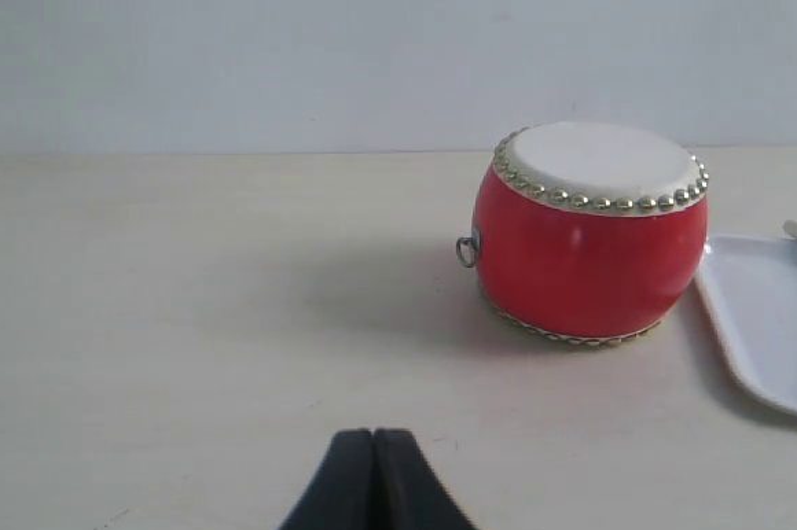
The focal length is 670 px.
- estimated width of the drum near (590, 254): 13.3 centimetres
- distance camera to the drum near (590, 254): 37.5 centimetres
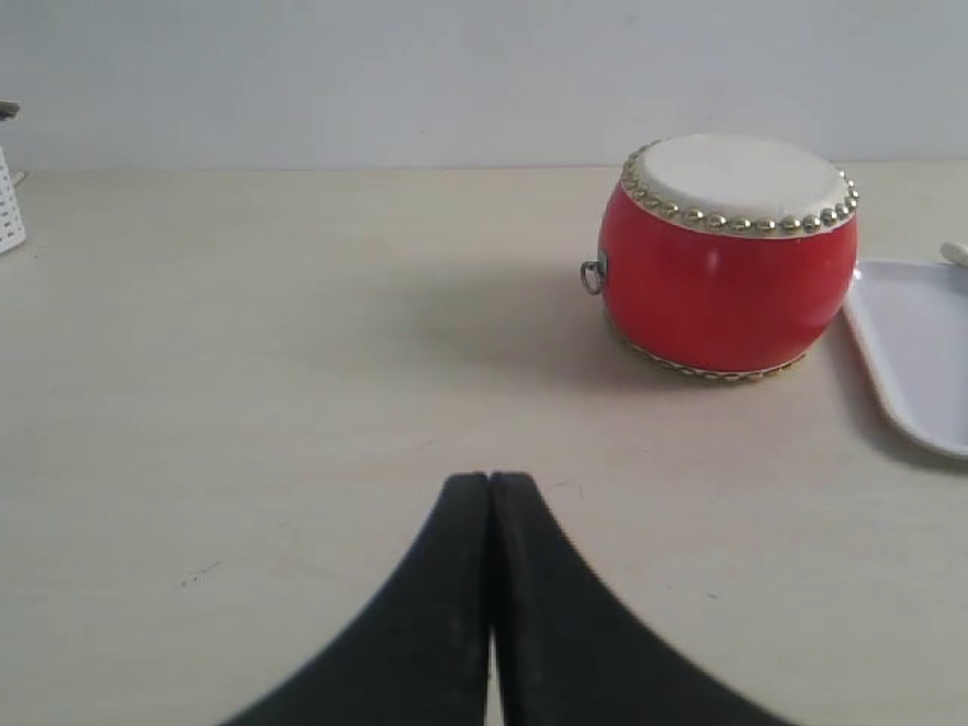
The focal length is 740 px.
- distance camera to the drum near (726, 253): 36.9 centimetres
